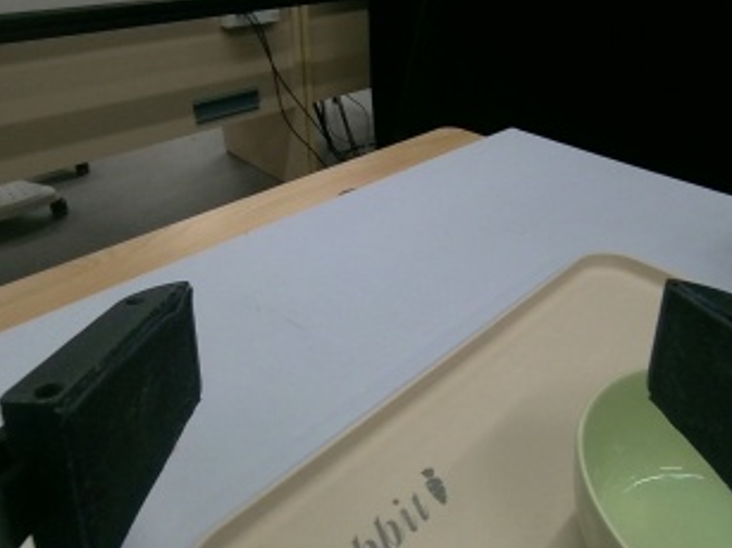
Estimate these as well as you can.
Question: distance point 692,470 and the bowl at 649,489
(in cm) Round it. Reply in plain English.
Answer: About 2 centimeters, straight-line.

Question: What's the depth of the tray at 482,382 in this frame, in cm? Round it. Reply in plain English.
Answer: Around 31 centimeters.

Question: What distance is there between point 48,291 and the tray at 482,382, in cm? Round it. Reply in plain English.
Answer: Around 35 centimeters.

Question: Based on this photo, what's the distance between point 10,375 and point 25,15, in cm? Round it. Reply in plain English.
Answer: Close to 77 centimeters.

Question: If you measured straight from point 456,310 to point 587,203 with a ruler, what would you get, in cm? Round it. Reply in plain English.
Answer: Looks like 22 centimeters.

